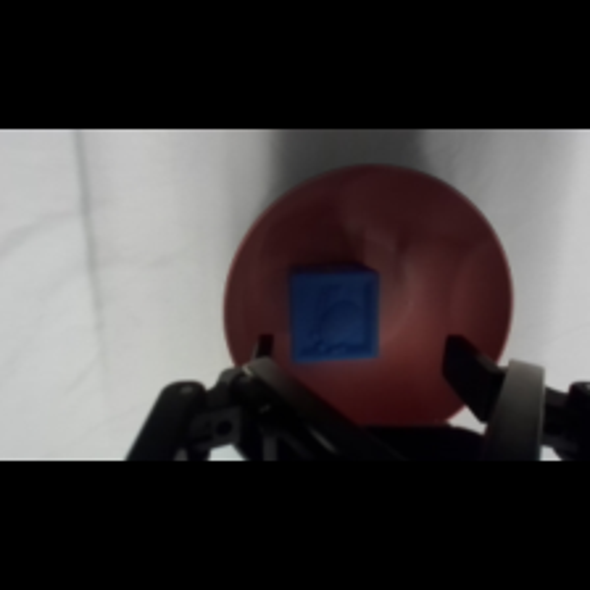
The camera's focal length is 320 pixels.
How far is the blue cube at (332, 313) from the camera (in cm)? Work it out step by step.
Physical span: about 5.7 cm
Edges: (291, 313), (377, 313)
Apparent span = 377 - 291 = 86 px
Depth = focal length * physical span / apparent span = 320 * 5.7 / 86 = 21.2 cm
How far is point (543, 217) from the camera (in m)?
0.243
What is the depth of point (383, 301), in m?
0.252
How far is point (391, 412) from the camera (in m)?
0.224
